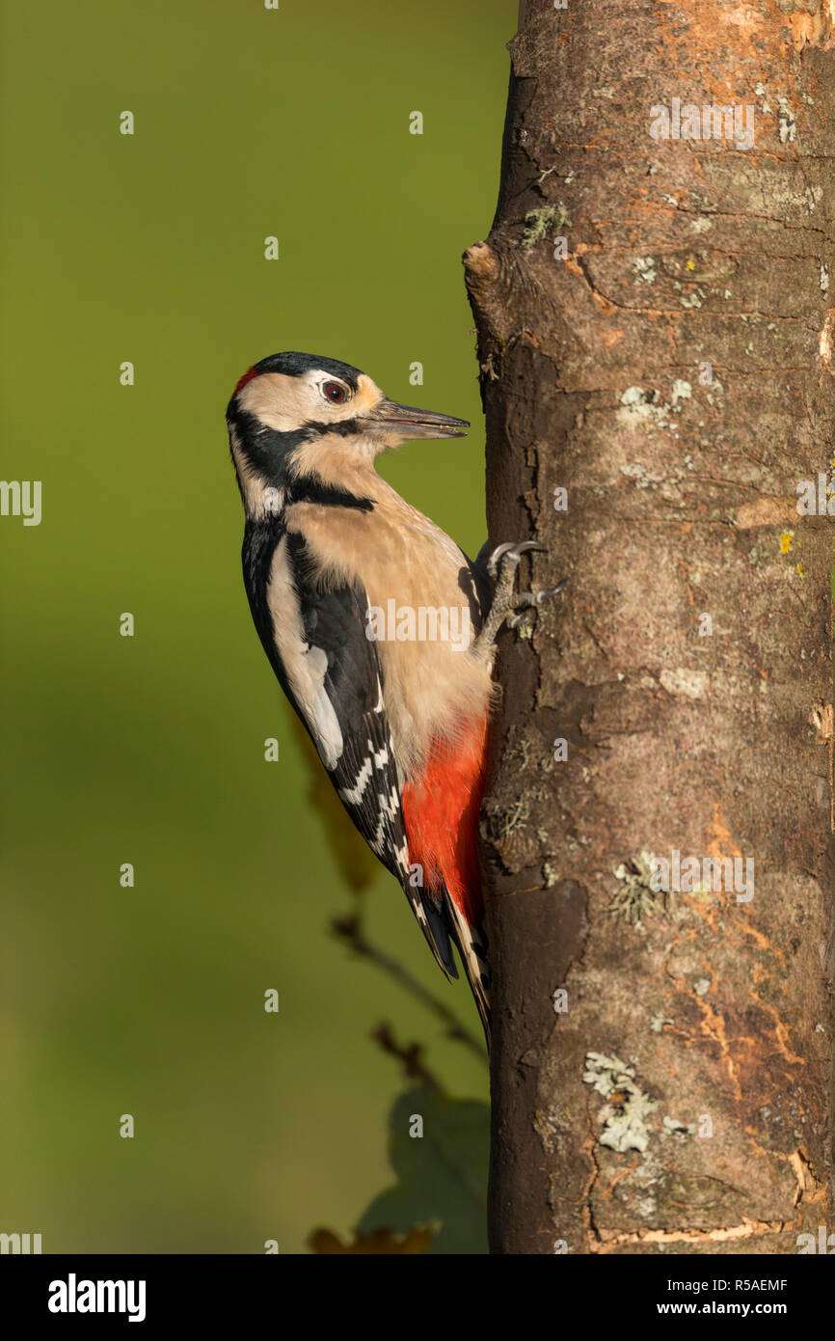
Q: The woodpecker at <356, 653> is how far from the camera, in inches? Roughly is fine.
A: 23 inches
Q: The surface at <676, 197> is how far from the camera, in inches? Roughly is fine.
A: 18 inches
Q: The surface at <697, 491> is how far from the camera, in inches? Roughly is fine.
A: 18 inches
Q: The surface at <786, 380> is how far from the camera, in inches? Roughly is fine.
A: 18 inches
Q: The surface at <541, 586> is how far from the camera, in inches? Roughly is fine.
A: 18 inches
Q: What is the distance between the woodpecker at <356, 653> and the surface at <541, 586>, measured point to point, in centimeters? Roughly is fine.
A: 13 centimeters
